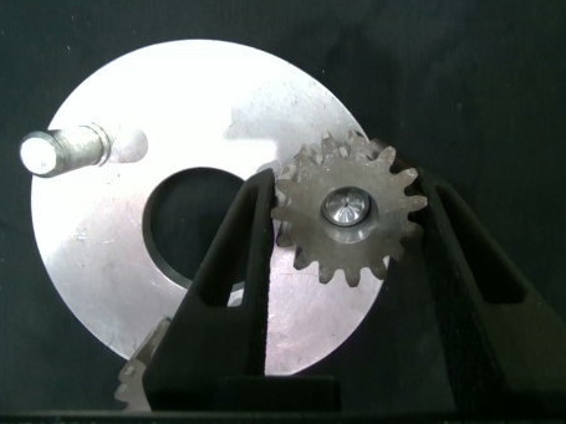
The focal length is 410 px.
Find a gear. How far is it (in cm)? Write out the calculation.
Location: (345, 204)
Opposite edges: (302, 267), (392, 148)
Size in pixels = √((392 − 302)² + (267 − 148)²) = 149 px
Real size ≈ 4.0 cm
Depth = focal length × real size / size in pixels = 410 × 4.0 / 149 = 11.0 cm
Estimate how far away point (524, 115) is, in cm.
14.1
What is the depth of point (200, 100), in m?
0.140
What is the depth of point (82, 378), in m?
0.181
